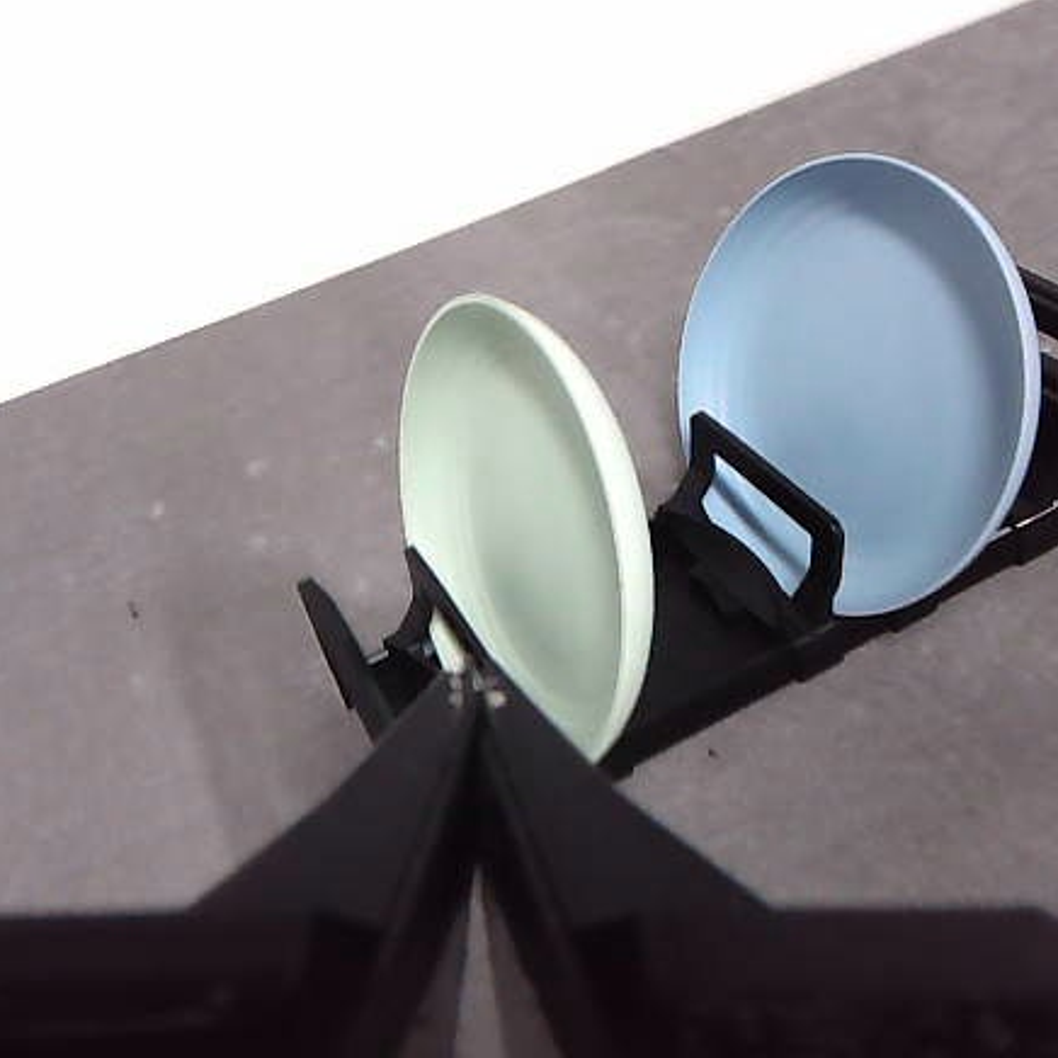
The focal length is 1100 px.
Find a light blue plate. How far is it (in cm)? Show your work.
Location: (857, 331)
Edge pixels: (731, 227), (1004, 513)
Size in the image = √((1004 - 731)² + (513 - 227)²) = 395 px
Actual size ≈ 17.8 cm
Depth = focal length · actual size / size in the image = 1100 · 17.8 / 395 = 49.6 cm
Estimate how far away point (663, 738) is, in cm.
47.5
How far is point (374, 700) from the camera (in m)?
0.457
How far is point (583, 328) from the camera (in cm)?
72.2
